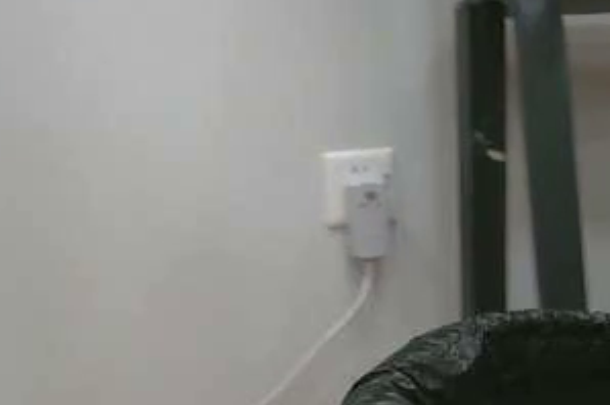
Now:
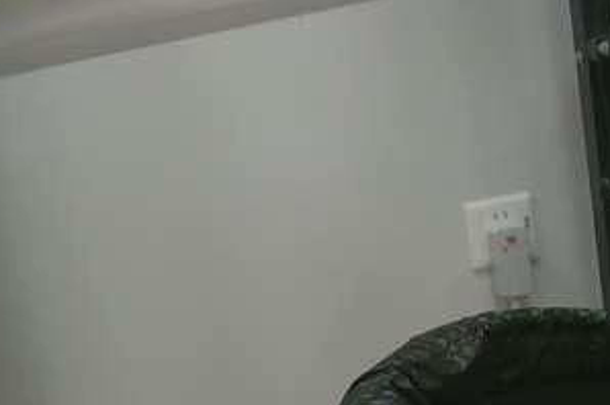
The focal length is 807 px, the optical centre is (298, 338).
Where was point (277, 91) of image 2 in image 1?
out of view
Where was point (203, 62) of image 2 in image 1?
out of view
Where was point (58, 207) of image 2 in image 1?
out of view
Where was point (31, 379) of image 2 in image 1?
out of view
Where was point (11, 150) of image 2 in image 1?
out of view
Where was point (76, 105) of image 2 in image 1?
out of view
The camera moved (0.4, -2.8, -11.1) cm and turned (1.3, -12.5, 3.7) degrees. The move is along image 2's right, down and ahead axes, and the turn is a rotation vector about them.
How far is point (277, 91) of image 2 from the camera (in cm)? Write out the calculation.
Match in image 1: out of view, so can't triangulate
Depth: about 95.9 cm
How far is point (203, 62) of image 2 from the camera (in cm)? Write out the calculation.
Match in image 1: out of view, so can't triangulate
Depth: about 94.8 cm
